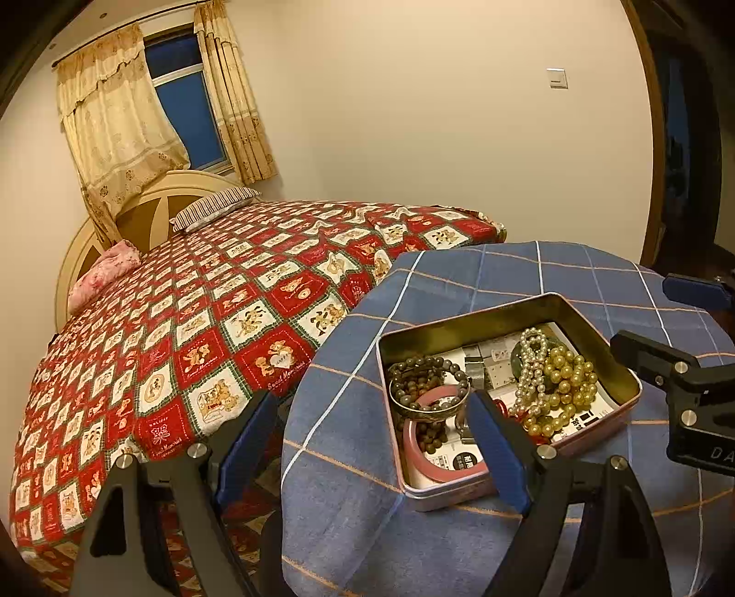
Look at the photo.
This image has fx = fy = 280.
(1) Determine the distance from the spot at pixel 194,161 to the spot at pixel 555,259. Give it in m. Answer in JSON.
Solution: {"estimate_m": 2.30}
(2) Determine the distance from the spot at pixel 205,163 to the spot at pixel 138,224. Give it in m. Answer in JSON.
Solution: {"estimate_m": 0.69}
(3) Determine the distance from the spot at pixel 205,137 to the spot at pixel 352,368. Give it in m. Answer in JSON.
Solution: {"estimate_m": 2.29}
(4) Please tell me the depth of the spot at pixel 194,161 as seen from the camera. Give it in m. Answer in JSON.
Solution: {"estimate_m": 1.59}
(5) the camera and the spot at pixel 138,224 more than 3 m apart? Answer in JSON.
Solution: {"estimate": false}
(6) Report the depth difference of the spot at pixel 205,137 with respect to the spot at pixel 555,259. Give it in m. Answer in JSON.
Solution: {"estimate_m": 1.20}
